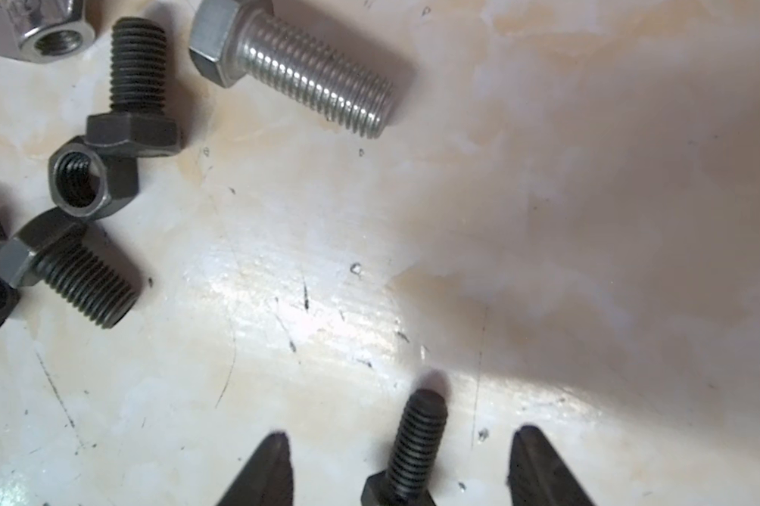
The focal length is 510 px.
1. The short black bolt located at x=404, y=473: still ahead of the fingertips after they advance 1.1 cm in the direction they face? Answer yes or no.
yes
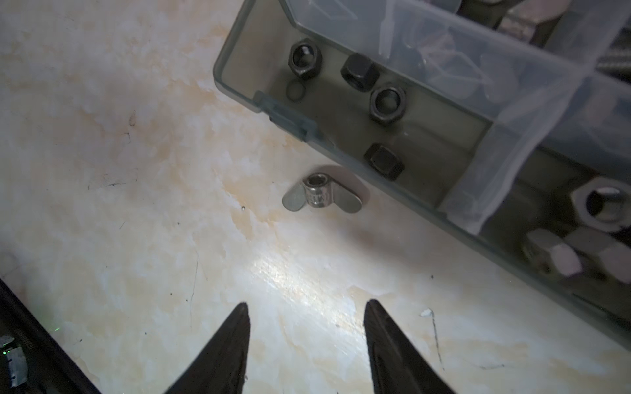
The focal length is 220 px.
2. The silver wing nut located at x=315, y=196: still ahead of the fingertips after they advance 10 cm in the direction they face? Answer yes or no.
no
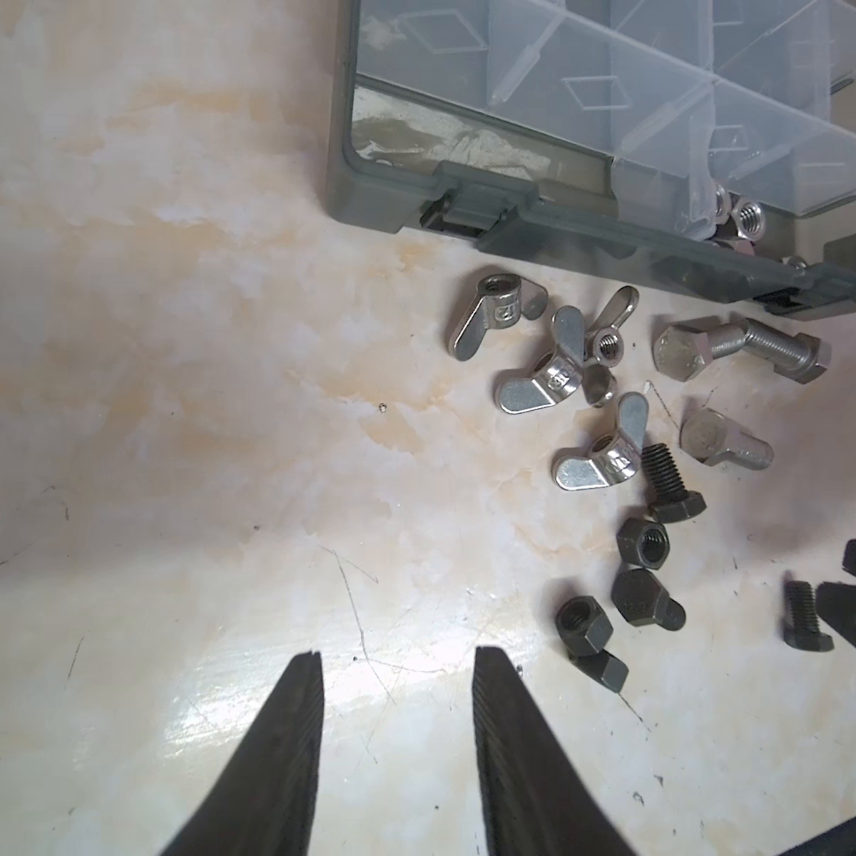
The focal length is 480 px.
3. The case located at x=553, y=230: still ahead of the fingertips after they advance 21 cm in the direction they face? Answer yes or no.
no
